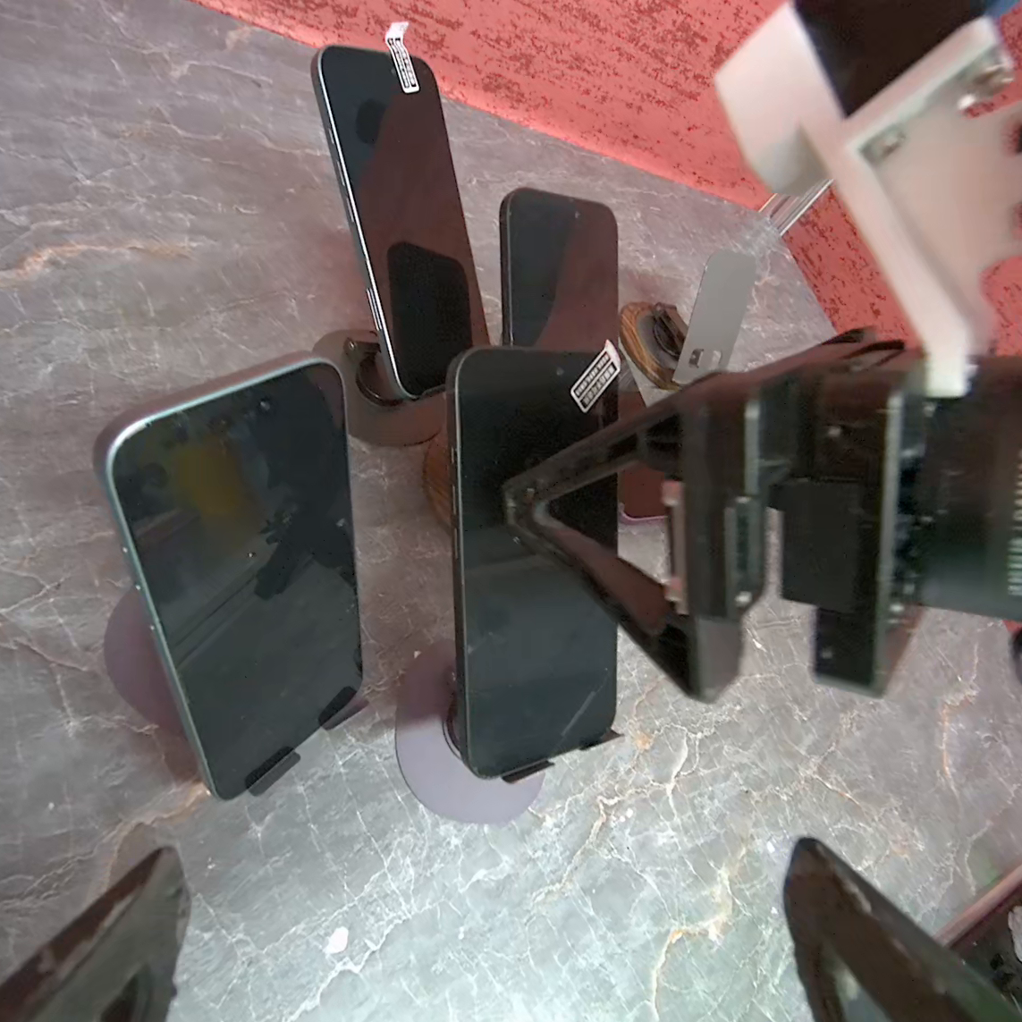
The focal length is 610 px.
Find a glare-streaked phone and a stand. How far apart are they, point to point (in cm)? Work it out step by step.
Glare-streaked phone: at (221, 467), depth ≈ 16.1 cm
Stand: at (471, 798), depth ≈ 28.6 cm
Gap in the image plane ≈ 14.8 cm
Depth gap = 28.6 - 16.1 = 12.5 cm
Total distance = √(gap in the image plane² + depth gap²) = √(14.8² + 12.5²) = 19.4 cm
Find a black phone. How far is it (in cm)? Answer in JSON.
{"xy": [388, 139], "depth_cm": 28.8}
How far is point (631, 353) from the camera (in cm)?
51.7
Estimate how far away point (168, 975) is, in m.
0.090
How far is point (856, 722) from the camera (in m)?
0.437
